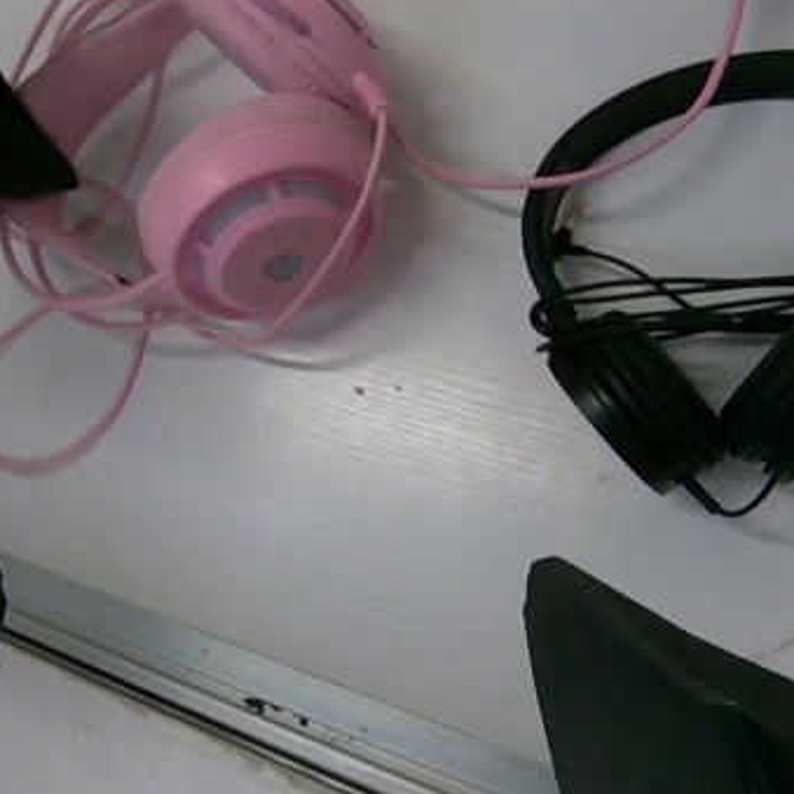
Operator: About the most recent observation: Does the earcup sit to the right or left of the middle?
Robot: left
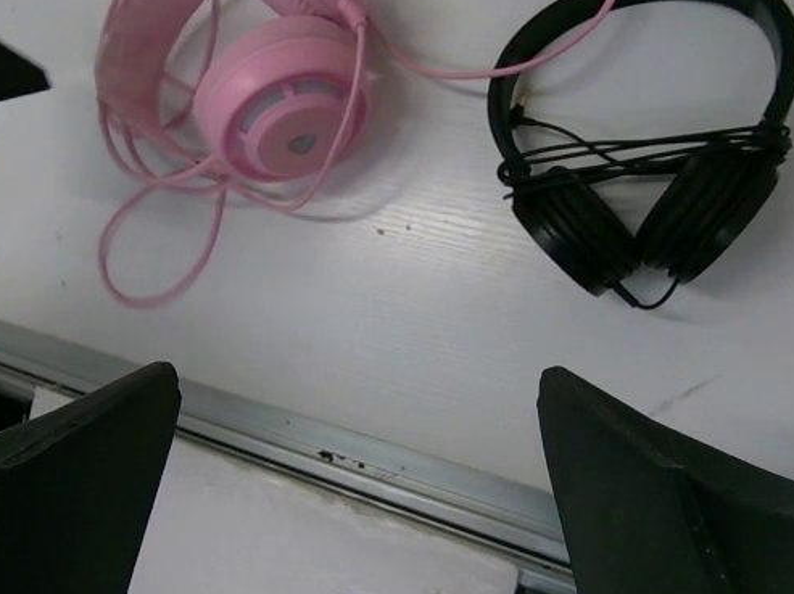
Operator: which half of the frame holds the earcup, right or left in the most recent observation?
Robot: left
